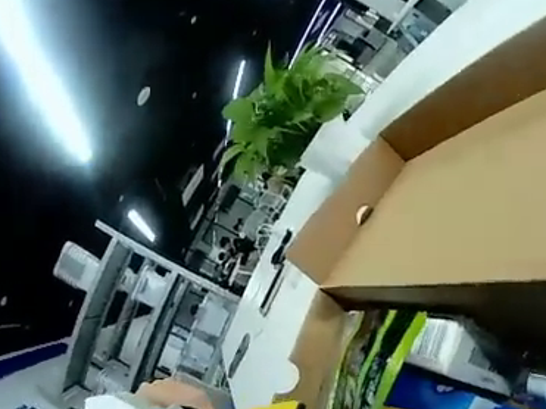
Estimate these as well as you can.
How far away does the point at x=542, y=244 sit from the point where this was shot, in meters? 0.067 meters
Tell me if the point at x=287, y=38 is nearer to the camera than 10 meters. yes
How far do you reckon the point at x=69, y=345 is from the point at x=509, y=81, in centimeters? 258.1 centimeters
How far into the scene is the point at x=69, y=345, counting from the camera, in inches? 70.0 inches
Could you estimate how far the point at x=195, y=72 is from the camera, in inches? 145.6 inches
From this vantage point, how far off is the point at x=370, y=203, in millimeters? 263 millimeters
